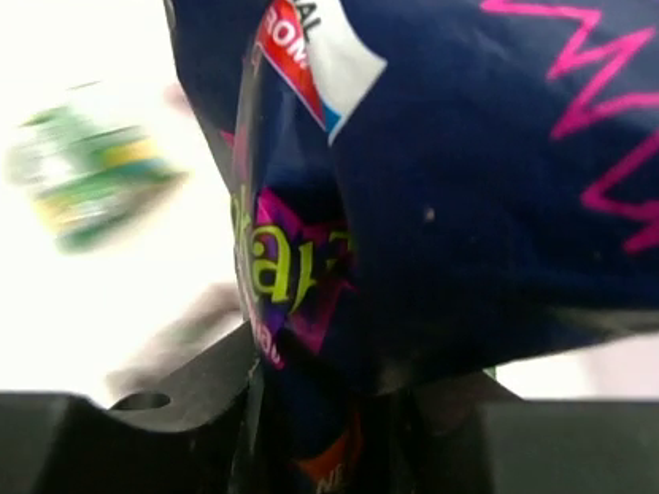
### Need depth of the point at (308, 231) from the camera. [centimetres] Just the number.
7.9

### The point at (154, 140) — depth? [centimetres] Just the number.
67.3

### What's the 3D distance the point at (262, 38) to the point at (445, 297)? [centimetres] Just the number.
3.8

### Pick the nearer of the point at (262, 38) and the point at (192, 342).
point at (262, 38)

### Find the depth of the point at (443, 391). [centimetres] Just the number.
8.0

